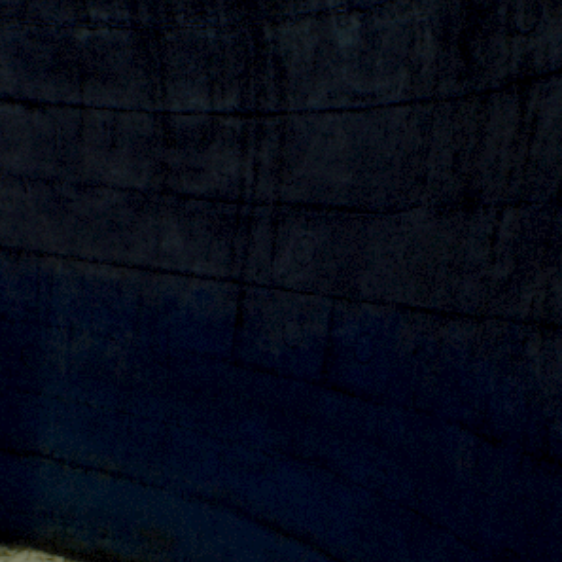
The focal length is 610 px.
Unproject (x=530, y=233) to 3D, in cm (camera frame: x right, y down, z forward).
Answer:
(69, -13, 164)

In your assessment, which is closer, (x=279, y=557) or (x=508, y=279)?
(x=508, y=279)

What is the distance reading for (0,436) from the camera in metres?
3.17

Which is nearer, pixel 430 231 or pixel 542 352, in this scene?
pixel 542 352

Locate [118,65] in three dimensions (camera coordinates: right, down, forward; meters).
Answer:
(-0.67, -0.89, 2.95)

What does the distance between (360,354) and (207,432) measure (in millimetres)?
882

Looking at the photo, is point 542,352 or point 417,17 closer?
point 542,352

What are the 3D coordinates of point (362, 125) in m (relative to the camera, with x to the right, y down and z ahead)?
(0.31, -0.54, 2.29)

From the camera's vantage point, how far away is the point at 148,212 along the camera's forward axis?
2.91 meters

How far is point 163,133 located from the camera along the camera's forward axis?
289 cm

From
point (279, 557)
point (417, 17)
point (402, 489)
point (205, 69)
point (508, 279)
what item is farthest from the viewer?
point (205, 69)

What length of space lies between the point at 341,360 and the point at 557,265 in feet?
3.08

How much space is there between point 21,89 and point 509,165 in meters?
2.34

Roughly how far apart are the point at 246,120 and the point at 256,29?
0.32 meters

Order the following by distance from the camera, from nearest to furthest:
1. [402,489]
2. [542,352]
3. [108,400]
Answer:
1. [542,352]
2. [402,489]
3. [108,400]

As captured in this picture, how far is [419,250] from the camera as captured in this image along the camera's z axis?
2.03 metres

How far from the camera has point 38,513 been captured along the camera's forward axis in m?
3.09

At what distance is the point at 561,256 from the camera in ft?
5.04

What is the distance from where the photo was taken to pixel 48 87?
3.12m

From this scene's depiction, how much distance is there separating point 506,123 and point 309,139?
2.83ft

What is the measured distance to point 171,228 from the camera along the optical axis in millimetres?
2852

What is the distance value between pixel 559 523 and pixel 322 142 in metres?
1.61

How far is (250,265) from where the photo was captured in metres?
2.62
